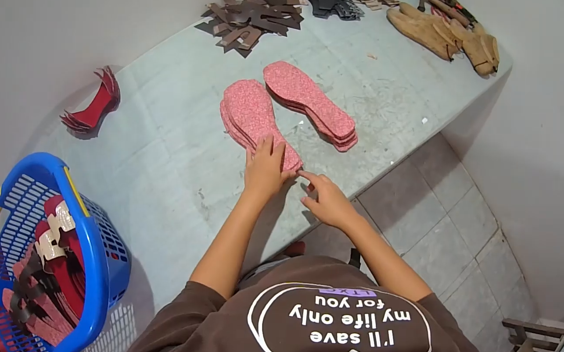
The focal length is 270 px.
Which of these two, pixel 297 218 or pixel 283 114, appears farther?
pixel 283 114

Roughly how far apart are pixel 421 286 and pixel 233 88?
56.0cm

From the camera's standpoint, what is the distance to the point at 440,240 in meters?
1.25

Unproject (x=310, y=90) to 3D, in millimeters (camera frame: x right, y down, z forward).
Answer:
(64, -200, 603)

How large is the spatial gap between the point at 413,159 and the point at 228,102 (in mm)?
1116

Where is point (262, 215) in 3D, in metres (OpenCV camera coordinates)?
(-0.042, 0.085, 0.577)

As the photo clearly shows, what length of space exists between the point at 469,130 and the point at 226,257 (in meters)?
1.45

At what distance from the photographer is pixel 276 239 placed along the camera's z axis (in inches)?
21.64

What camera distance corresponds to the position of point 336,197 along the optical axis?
1.534ft

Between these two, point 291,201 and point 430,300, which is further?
point 291,201

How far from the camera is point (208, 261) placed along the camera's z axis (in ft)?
1.28

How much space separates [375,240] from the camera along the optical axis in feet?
1.33

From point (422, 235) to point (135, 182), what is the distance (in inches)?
52.37

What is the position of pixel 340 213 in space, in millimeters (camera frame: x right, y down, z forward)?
(99, 64, 445)

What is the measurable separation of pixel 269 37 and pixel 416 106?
44.1cm

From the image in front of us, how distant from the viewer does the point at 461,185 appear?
1.33 metres

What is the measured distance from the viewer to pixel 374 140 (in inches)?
24.10

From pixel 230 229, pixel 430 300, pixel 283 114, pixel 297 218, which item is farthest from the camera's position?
pixel 283 114

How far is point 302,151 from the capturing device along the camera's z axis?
0.60 meters

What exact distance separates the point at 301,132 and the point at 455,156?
4.038ft

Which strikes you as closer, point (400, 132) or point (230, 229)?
point (230, 229)

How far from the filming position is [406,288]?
34.3 centimetres

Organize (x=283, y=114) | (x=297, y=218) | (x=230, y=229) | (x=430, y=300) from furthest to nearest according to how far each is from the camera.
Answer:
(x=283, y=114), (x=297, y=218), (x=230, y=229), (x=430, y=300)
